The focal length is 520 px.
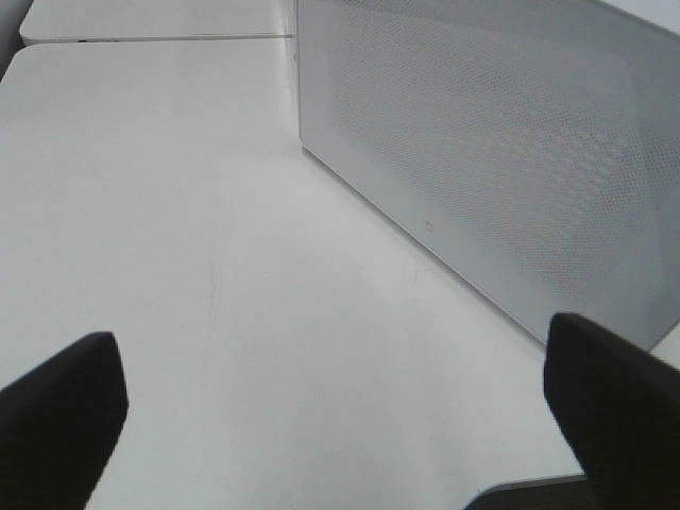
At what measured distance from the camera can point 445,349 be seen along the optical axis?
0.407 metres

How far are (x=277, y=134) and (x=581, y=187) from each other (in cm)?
34.3

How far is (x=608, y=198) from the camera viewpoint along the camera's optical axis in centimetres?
30.3

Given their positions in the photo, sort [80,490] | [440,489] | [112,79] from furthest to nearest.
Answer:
[112,79] > [440,489] > [80,490]

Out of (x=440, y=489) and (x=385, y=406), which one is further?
(x=385, y=406)

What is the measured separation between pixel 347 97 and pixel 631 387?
0.387 m

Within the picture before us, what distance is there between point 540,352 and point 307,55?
31.4 centimetres

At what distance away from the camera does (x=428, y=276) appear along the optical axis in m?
0.452

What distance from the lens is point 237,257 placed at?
18.12 inches

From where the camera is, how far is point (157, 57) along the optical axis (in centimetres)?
66.6

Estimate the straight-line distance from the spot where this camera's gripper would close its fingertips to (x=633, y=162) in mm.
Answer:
234

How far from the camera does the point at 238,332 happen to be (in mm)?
413

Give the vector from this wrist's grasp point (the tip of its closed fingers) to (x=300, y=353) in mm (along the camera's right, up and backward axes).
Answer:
(-29, -61, -281)

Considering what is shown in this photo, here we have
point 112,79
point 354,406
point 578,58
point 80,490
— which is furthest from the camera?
point 112,79

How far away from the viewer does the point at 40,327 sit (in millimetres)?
411

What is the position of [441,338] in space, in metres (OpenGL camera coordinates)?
(0.081, -0.084, -0.413)

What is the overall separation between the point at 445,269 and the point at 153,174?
30.1 cm

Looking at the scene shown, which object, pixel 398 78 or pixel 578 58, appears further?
pixel 398 78

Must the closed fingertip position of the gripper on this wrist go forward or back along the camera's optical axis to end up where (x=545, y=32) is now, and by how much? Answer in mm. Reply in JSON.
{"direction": "forward", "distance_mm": 165}

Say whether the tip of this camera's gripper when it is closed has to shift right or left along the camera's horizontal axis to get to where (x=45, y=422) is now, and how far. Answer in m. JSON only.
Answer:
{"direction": "left", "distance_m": 0.050}

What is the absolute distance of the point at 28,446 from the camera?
0.282 feet

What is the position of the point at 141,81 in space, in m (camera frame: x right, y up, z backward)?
(-0.234, 0.180, -0.631)

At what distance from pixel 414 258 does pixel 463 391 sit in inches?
4.90

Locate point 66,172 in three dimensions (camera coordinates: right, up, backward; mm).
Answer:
(-270, 59, -525)

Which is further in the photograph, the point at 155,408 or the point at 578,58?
the point at 155,408

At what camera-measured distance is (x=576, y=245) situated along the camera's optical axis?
0.337 meters

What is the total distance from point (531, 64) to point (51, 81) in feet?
1.842
